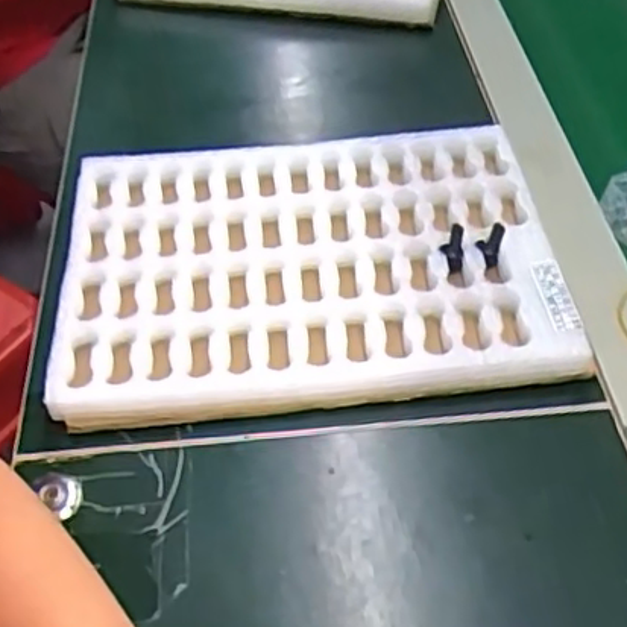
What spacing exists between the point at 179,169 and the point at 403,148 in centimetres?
14.1

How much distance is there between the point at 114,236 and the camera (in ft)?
1.615

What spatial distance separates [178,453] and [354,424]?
0.089m

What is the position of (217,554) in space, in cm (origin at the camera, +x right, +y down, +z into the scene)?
(-4.3, 10.9, 38.6)

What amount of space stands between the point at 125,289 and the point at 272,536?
0.549 feet

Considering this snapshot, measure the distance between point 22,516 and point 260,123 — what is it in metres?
0.343

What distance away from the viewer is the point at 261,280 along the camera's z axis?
0.481 metres

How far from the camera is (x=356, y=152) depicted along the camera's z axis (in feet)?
1.743

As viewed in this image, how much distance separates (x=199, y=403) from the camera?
0.423 metres

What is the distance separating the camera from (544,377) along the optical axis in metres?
0.435

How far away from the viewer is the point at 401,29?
668mm

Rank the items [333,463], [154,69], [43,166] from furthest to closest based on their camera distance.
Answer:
[43,166]
[154,69]
[333,463]

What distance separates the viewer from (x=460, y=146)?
534 mm

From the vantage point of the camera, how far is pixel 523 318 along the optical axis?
0.445 metres

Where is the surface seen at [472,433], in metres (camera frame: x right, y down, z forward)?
(0.079, 0.060, 0.427)

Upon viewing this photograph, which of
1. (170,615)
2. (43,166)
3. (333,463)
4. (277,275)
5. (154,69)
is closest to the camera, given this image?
(170,615)

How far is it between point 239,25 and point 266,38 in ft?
0.096

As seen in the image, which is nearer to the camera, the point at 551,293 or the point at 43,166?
the point at 551,293

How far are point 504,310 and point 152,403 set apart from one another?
0.192m

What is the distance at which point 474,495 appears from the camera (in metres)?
0.397

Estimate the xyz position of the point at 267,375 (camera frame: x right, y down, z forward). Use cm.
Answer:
(-2.3, 3.1, 42.4)

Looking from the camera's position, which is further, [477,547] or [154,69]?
[154,69]

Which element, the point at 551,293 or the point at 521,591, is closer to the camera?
the point at 521,591
